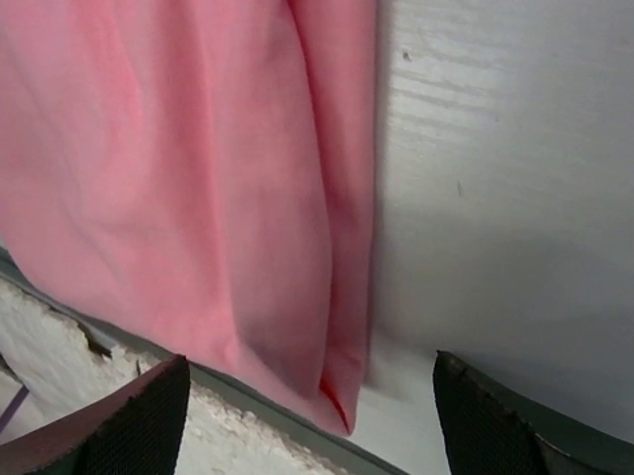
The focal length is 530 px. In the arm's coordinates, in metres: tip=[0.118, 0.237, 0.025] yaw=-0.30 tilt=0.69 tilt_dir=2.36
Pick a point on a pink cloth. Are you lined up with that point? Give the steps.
Pink cloth: at (161, 121)
Going straight down, the gripper lands at: (315, 352)
Offset right in the picture ≈ -0.050 m
Offset up in the picture ≈ 0.057 m
Picture right, in the arm's axes = (cos(yaw), sin(yaw)) = (cos(-0.30), sin(-0.30)) = (0.955, -0.296)
Picture up, in the arm's axes = (-sin(yaw), cos(yaw)) = (0.296, 0.955)
Move = offset right × picture right + offset up × picture up = -0.050 × (0.955, -0.296) + 0.057 × (0.296, 0.955) = (-0.031, 0.069) m
Target = tip + move = (0.118, 0.237) + (-0.031, 0.069) = (0.087, 0.306) m
Distance to move = √((-0.031)² + 0.069²) = 0.076 m
Lined up (within 0.02 m)? 0.076 ≥ 0.02, so no
